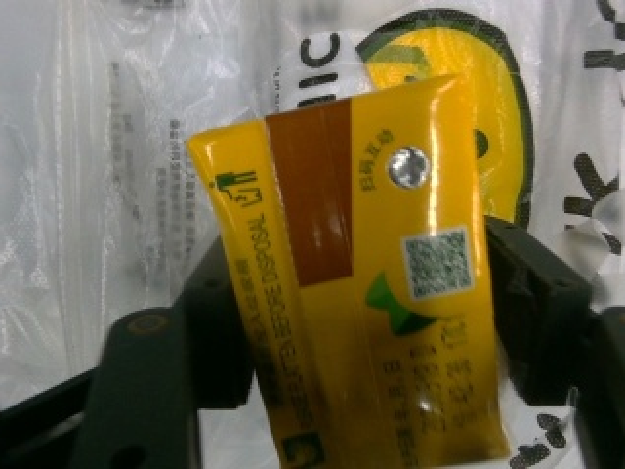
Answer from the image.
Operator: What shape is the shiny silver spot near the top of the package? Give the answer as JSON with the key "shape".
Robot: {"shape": "round"}
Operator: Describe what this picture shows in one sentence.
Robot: A black gripper holds a small yellow carton with a brown stripe and a QR code, above white and clear plastic packaging printed with a yellow cartoon-like design.
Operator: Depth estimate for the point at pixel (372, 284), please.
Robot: Approx. 6.6 cm.
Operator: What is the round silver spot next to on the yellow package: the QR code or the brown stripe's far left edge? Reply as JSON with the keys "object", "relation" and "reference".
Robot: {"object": "round silver spot", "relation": "above", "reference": "QR code"}
